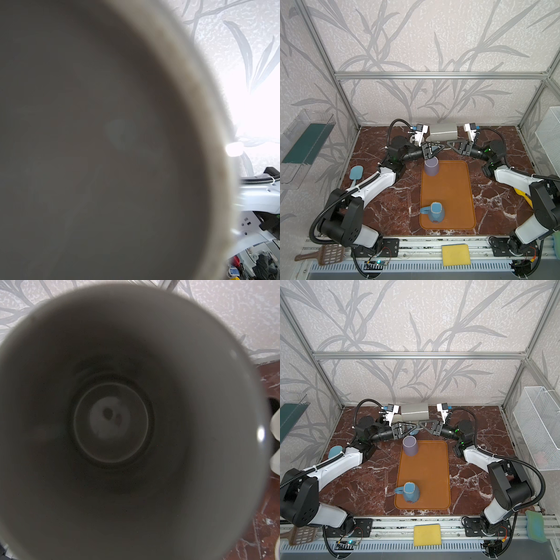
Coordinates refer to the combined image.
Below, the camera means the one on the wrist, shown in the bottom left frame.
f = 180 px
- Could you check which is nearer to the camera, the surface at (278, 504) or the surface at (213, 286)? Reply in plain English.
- Closer: the surface at (278, 504)
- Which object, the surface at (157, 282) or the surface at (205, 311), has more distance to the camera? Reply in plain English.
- That would be the surface at (157, 282).
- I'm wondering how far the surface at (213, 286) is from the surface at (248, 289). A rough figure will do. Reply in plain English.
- Best guess: 9 centimetres.
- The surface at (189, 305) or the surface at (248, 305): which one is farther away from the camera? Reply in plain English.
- The surface at (248, 305) sits farther back.
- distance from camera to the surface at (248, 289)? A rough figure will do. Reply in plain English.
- Approximately 50 centimetres.
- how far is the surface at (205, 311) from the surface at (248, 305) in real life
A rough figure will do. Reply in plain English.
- That's roughly 61 centimetres.
